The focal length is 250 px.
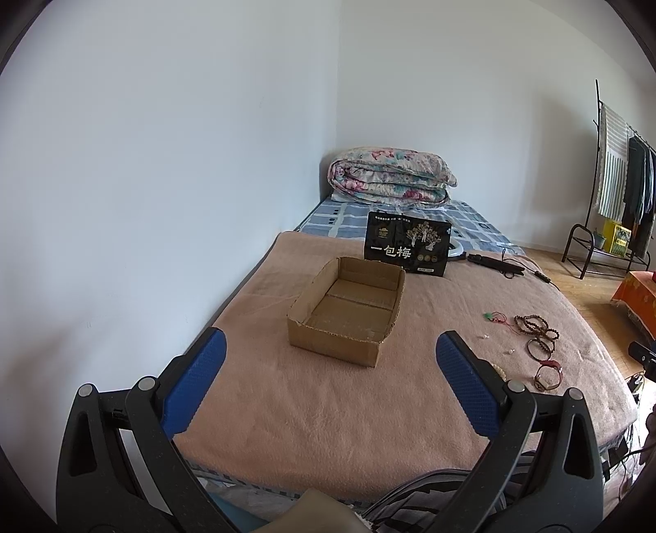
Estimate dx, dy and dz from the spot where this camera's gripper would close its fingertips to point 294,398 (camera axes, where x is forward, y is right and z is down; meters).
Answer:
(0.201, -0.051, 0.172)

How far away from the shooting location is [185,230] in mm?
396

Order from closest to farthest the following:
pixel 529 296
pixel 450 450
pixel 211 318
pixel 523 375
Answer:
pixel 450 450, pixel 523 375, pixel 211 318, pixel 529 296

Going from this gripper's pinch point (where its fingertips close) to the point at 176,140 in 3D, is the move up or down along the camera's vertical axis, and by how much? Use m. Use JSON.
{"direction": "up", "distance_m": 0.228}

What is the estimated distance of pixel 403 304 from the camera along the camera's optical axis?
55.1 centimetres

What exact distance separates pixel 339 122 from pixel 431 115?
69.7 centimetres

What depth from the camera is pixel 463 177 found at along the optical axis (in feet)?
5.543

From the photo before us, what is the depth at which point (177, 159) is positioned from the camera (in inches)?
13.46

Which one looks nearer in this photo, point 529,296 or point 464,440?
point 464,440

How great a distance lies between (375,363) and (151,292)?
0.371 m

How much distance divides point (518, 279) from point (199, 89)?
97.7cm

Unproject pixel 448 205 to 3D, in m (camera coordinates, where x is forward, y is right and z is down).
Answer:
(1.555, 0.806, -0.357)

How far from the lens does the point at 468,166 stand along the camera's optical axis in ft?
5.390

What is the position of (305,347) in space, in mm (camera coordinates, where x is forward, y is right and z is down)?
(416, -40, 153)

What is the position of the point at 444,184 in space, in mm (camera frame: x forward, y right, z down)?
(1297, 656, -423)

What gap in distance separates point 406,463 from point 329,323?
298 mm

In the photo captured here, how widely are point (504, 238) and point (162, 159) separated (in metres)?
1.342

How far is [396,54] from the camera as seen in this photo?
1.364 m

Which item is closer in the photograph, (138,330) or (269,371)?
(138,330)

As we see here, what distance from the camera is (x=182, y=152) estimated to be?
0.348 meters

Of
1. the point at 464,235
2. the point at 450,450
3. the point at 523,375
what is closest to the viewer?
the point at 450,450

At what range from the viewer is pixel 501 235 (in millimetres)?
1073

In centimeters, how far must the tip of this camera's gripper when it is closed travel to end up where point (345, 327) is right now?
35.2

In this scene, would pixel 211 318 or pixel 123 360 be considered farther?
pixel 211 318

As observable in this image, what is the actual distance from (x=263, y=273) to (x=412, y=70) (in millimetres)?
1786

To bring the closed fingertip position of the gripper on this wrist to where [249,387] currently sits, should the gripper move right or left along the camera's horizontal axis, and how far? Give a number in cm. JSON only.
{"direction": "left", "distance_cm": 12.4}

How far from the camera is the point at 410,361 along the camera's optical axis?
0.396 metres
